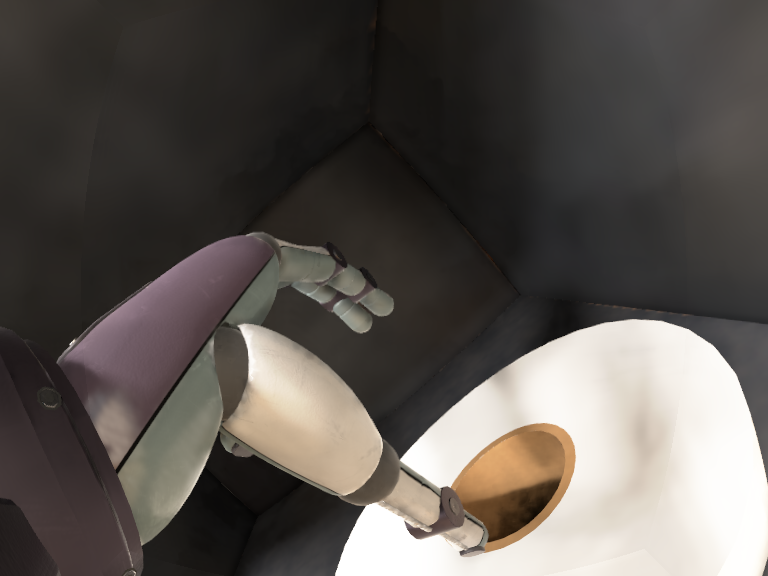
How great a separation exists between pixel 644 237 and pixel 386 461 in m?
0.285

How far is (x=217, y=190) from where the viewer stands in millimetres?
432

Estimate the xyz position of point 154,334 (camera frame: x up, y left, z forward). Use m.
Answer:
(-0.009, 0.044, 0.065)

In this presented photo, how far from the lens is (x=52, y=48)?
0.117 meters

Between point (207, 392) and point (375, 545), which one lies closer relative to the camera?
point (207, 392)

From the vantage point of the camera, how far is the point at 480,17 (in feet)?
0.769

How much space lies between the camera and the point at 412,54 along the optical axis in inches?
13.96

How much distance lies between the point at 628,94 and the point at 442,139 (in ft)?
0.992

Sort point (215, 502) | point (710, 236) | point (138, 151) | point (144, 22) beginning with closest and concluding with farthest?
point (144, 22), point (710, 236), point (138, 151), point (215, 502)

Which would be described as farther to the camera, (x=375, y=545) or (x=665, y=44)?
(x=375, y=545)

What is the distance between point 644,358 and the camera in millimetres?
174

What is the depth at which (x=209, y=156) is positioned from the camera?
0.352m

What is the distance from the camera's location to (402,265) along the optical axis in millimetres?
651

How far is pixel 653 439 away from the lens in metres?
0.128

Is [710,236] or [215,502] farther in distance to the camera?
[215,502]

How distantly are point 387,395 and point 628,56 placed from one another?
0.604 metres

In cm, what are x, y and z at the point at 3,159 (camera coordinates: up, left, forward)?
(7.6, 22.5, 13.9)

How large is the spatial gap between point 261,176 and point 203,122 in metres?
0.208

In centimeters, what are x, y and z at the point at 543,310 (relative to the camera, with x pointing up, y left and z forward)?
(-3.3, -23.4, 53.3)

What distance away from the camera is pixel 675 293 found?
0.272 meters

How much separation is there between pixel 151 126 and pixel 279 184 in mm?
345

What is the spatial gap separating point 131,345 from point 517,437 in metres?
0.216

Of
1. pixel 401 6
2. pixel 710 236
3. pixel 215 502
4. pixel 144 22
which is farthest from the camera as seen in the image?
pixel 215 502
